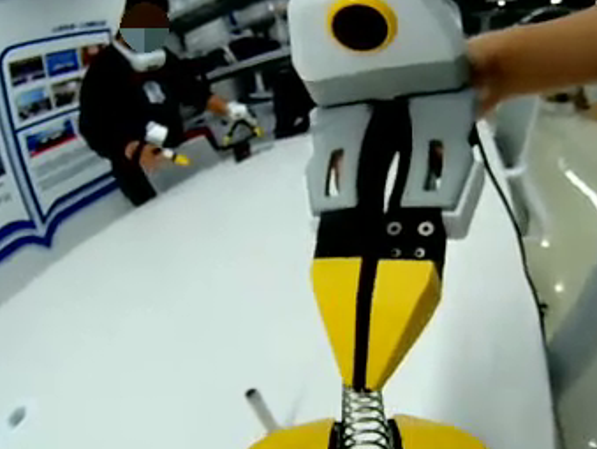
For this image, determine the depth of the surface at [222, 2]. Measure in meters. ~2.294 meters
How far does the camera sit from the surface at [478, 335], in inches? ~12.6 inches
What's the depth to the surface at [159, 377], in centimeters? ~38.8 centimeters
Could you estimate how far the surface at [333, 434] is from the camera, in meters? ~0.091 meters
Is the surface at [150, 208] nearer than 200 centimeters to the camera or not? Yep
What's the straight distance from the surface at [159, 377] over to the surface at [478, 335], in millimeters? ~353 millimeters
